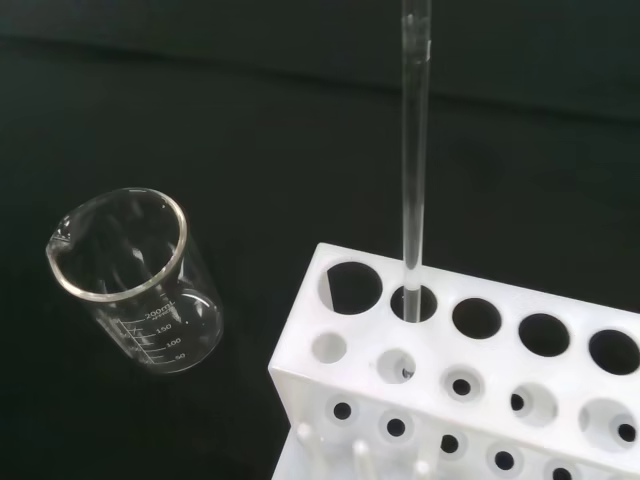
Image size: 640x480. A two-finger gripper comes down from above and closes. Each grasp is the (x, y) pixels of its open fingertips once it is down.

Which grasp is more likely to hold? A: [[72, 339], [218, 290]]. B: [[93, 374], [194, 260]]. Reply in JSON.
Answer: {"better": "A", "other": "finger_hits_object"}

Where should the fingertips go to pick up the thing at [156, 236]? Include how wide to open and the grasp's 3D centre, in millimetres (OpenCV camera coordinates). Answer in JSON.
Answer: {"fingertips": [[58, 316], [210, 228]], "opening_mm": 89, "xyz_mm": [-99, 16, 328]}

